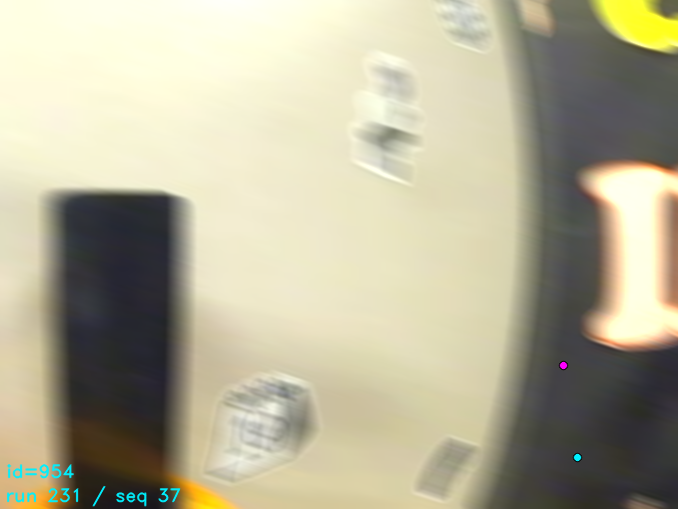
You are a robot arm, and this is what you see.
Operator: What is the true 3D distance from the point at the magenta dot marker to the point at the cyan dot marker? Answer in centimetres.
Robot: ~17.5 centimeters
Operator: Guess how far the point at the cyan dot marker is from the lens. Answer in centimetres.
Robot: ~77.1 centimeters
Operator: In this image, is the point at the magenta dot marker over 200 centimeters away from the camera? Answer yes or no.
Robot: No
